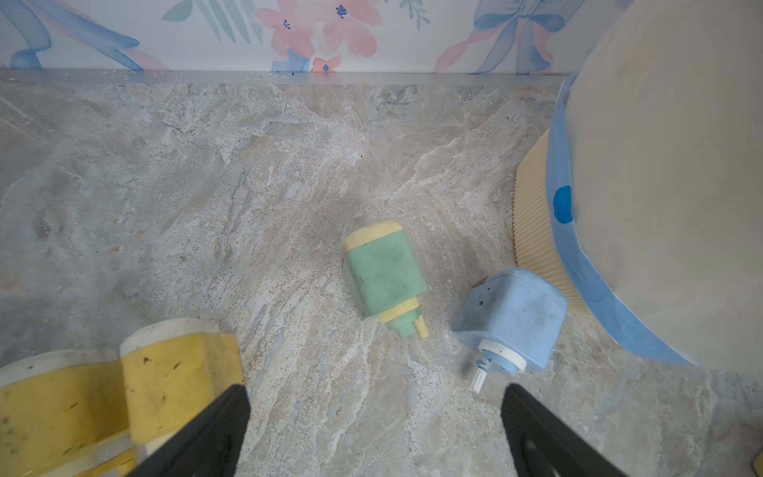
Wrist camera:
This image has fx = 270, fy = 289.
Query: Am I right that the green sharpener located at (384, 277) is wider than 0.02 m? Answer in JSON.
Result: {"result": true}
Query: How far does the green sharpener located at (384, 277) extend at its longest in meters? Answer in JSON.
Result: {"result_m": 0.086}
Query: In this picture, how far from the camera is the green sharpener located at (384, 277) in meters? Answer in JSON.
Result: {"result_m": 0.202}
Query: Measure the straight-line distance from the green sharpener located at (384, 277) to the blue sharpener located at (511, 318). (in meters) Answer in JSON.
Result: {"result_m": 0.101}
